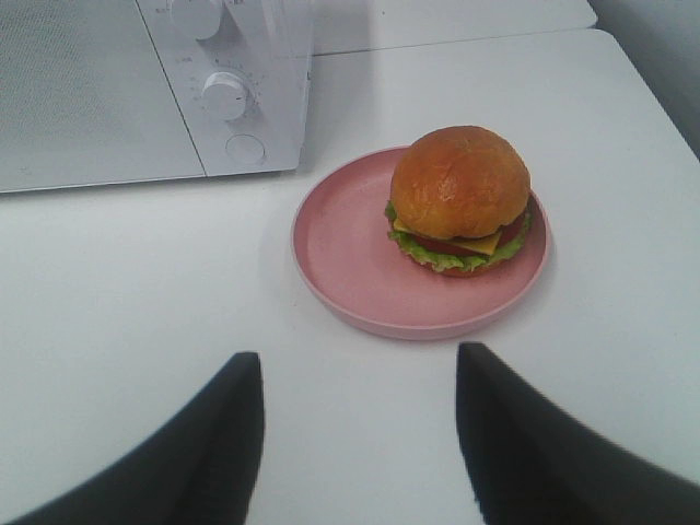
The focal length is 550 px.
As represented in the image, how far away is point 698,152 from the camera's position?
61.9 centimetres

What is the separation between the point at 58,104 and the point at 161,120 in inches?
3.37

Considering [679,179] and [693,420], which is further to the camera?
[679,179]

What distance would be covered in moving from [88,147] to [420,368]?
364 mm

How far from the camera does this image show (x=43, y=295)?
0.480 m

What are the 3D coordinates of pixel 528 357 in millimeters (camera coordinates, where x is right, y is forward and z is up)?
(128, 393, -82)

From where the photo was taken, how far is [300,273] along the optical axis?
1.402 ft

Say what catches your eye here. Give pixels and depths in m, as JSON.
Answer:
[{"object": "burger", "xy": [459, 199], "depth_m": 0.378}, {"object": "white microwave", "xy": [100, 98], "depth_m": 0.474}, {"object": "round pink plate", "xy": [348, 257], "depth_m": 0.464}]

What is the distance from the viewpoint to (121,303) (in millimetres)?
465

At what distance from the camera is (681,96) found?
25.60 inches

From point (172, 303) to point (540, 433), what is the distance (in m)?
0.419

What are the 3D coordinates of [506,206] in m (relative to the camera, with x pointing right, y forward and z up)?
(0.109, 0.383, 0.025)

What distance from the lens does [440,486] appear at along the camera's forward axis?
340 millimetres

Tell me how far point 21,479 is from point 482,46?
0.641 m

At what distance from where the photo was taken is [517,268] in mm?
424

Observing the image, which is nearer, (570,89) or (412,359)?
(412,359)

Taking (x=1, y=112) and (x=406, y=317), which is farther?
(x=1, y=112)

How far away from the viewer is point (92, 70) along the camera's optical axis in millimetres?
454
